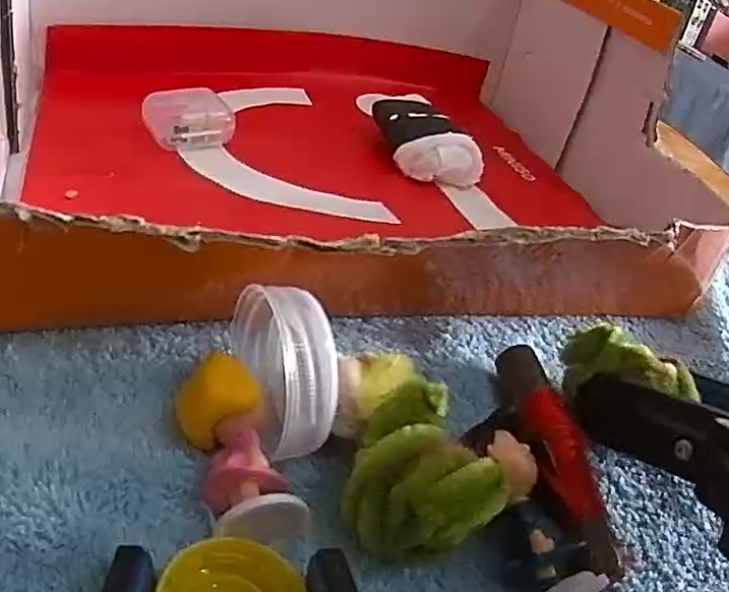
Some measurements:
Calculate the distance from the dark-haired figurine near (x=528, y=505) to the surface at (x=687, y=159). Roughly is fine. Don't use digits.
Forty-eight centimetres

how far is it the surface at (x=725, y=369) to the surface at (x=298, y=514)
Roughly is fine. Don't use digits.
Nineteen centimetres

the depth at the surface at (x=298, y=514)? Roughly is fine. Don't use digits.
Twelve centimetres

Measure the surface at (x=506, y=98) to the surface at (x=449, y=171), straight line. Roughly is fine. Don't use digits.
Thirteen centimetres

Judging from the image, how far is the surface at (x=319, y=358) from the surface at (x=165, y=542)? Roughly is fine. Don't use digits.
Five centimetres

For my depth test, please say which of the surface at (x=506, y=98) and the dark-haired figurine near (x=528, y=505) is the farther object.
The surface at (x=506, y=98)

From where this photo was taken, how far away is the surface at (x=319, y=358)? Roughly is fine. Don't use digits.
Thirteen centimetres

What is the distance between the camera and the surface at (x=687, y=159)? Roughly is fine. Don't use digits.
Fifty centimetres

